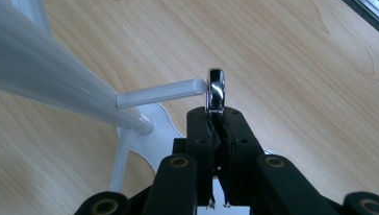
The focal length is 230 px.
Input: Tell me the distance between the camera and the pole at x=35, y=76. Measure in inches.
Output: About 2.6 inches.
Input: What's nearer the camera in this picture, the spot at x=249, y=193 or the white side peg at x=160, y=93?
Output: The spot at x=249, y=193.
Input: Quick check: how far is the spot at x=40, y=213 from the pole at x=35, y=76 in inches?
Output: About 9.6 inches.
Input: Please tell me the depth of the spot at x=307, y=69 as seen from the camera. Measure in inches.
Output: About 10.5 inches.
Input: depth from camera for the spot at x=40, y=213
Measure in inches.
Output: About 9.6 inches.
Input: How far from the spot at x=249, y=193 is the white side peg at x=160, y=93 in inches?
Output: About 2.2 inches.
